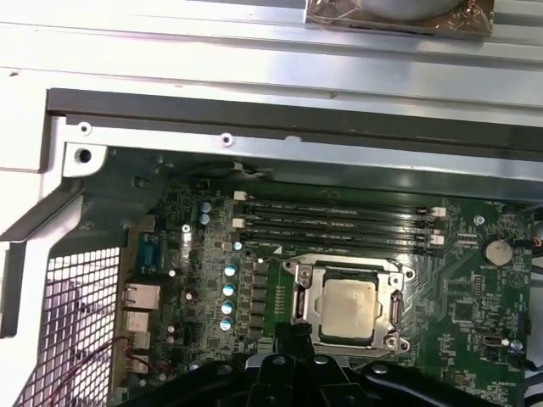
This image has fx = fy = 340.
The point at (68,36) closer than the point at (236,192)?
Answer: No
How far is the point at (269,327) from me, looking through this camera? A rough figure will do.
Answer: About 259 mm
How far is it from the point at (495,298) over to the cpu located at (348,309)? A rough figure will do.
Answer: About 118 mm
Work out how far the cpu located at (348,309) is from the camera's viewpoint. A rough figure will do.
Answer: About 252 mm
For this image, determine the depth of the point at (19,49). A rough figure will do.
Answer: About 293 mm
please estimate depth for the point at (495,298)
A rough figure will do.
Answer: About 260 mm
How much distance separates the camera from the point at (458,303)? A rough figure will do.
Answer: About 260 mm
